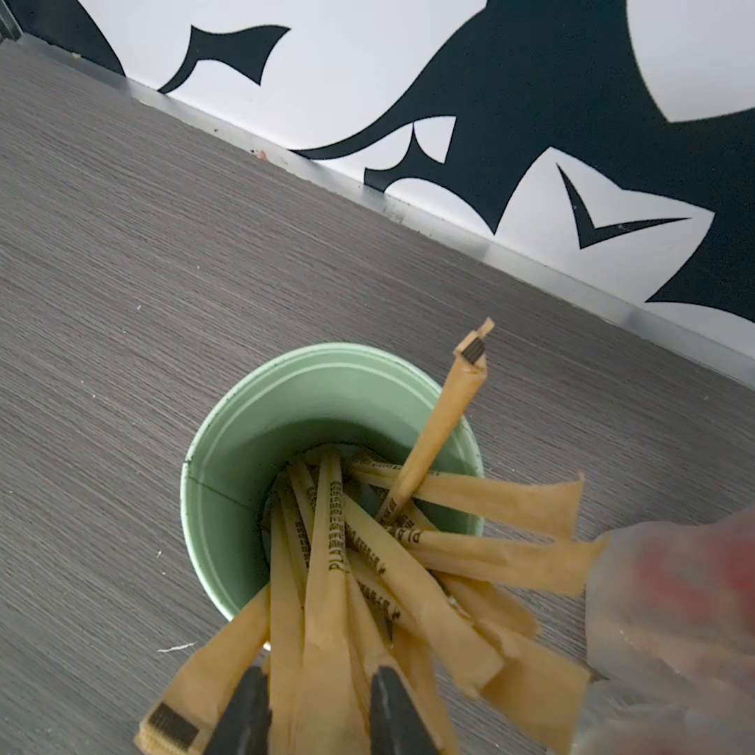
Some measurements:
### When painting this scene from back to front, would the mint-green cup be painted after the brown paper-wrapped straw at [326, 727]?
no

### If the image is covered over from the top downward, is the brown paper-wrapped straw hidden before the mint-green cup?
no

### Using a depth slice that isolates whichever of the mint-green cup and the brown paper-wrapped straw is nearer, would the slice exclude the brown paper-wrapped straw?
no

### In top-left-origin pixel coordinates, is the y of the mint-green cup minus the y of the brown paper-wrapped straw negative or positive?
negative

